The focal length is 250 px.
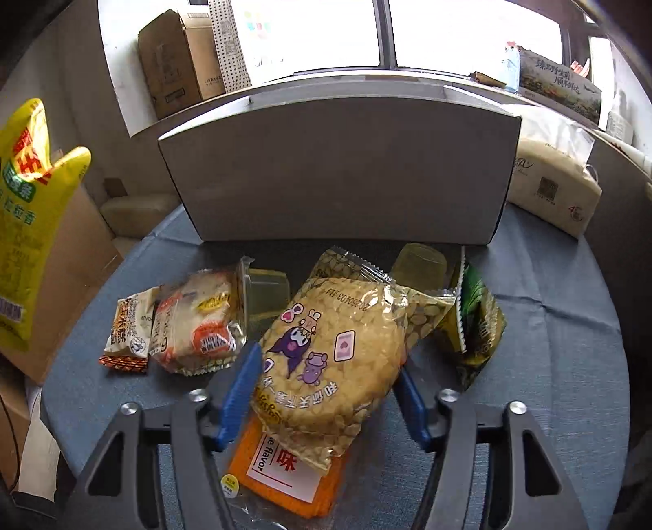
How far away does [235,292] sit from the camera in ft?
0.511

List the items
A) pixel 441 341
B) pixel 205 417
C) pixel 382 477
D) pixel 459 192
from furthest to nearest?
1. pixel 459 192
2. pixel 441 341
3. pixel 382 477
4. pixel 205 417

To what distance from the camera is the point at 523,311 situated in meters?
0.142

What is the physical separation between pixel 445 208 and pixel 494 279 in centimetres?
6.9

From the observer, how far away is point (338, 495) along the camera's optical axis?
9.1 centimetres

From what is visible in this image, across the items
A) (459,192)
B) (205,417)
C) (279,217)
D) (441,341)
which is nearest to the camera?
(205,417)

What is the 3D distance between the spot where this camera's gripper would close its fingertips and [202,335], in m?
0.072

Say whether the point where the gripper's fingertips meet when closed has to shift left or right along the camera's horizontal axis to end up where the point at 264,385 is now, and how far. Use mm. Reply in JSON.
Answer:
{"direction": "left", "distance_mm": 27}

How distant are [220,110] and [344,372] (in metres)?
0.313

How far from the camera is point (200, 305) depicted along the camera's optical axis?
0.152 m

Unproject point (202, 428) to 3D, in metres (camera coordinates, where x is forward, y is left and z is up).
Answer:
(0.062, 0.037, -0.046)

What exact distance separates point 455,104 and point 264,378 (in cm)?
19.3

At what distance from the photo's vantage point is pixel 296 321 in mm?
118

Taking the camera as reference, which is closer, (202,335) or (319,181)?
(202,335)

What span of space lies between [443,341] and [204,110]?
2.046ft

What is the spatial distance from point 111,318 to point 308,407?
23.9 cm

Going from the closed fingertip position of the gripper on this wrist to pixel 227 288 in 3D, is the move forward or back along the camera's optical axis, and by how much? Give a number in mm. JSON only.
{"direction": "forward", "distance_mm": 28}

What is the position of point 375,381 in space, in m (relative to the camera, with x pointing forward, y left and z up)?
(0.085, -0.019, -0.036)

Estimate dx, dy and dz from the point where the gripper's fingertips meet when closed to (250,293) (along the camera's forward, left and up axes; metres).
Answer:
(0.017, 0.044, 0.030)

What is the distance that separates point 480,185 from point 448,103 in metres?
0.068

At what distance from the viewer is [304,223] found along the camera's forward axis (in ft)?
0.691

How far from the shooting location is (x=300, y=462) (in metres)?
0.096

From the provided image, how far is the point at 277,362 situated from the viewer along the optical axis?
10.9 cm

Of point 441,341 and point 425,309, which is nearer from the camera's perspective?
point 425,309

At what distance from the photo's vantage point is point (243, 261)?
150 mm

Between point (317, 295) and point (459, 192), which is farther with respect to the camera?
point (459, 192)

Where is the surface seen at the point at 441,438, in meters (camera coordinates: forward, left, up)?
(0.060, -0.037, -0.049)
